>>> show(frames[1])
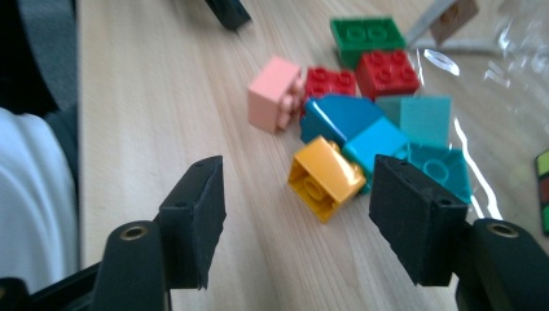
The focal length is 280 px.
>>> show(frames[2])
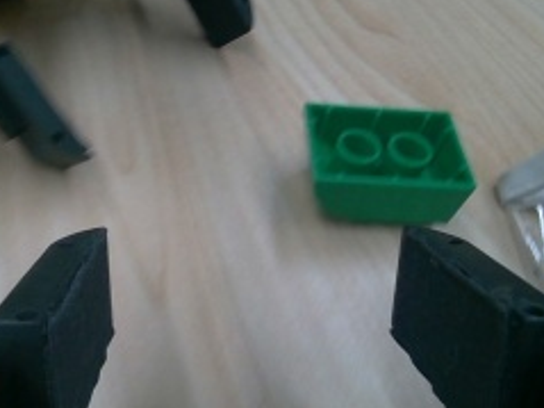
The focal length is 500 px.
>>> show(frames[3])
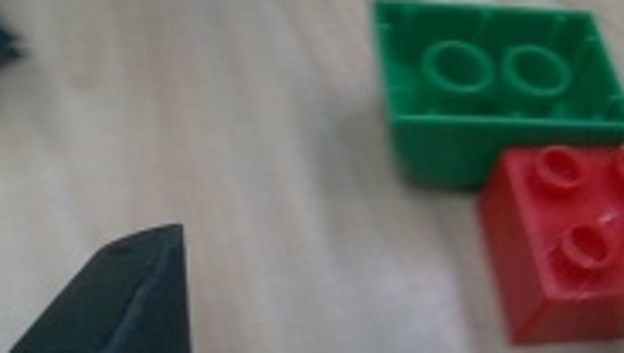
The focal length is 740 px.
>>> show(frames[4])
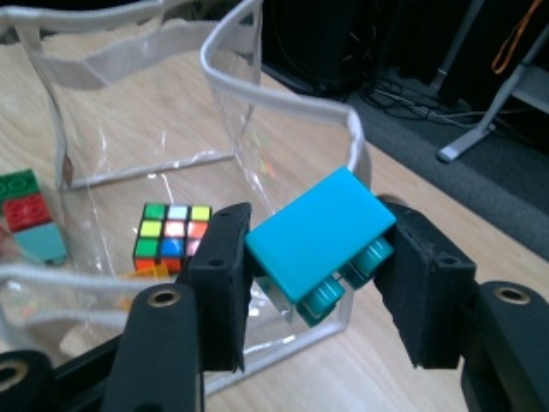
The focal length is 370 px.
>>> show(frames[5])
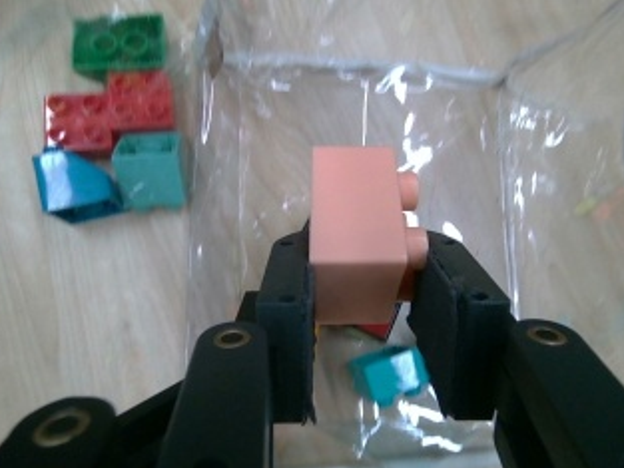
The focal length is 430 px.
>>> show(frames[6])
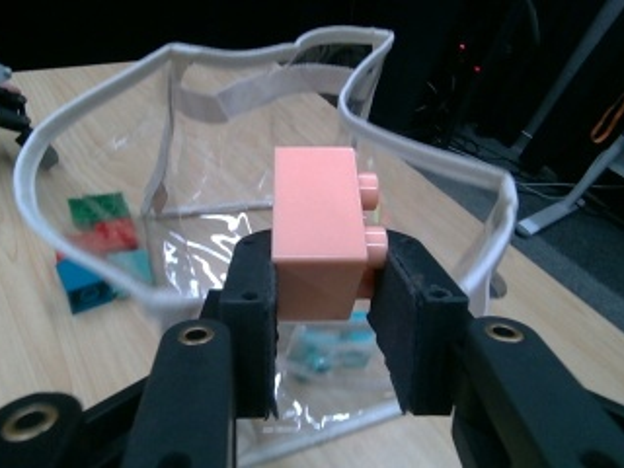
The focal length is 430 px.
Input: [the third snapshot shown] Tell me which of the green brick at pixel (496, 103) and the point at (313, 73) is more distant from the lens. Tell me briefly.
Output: The point at (313, 73), by depth.
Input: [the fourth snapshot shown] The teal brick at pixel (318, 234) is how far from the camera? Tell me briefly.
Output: Approximately 87 mm.
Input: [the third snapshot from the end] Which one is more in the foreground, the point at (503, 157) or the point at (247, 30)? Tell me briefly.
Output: The point at (247, 30), by the look of it.
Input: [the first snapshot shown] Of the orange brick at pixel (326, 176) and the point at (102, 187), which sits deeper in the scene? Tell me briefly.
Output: The point at (102, 187) sits farther back.
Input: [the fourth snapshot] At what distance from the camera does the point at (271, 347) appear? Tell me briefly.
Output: It's 306 mm away.
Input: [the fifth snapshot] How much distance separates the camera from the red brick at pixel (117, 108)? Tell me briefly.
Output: Looks like 230 mm.
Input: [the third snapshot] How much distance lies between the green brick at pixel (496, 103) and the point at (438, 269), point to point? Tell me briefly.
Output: About 34 mm.
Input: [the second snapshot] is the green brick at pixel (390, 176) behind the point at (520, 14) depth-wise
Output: No
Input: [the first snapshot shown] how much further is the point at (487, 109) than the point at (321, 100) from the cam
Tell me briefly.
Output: It's 48 mm deeper.
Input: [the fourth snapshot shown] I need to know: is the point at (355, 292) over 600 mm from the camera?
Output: No
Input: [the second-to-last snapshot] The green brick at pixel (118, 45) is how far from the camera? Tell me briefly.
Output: Maybe 235 mm.
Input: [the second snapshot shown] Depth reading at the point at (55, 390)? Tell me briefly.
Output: Estimated at 62 mm.
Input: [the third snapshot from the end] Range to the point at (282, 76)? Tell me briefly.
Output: Roughly 1797 mm.
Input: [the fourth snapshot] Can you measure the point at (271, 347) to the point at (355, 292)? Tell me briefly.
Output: Just about 100 mm.
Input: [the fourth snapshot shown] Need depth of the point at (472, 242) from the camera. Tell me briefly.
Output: Roughly 426 mm from the viewpoint.
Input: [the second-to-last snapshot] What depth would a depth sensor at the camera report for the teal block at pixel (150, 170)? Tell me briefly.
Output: I'd estimate 222 mm.
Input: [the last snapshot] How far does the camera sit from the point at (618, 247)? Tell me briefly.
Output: It's about 1814 mm away.
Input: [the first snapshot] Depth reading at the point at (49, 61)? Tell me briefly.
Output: It's about 996 mm away.
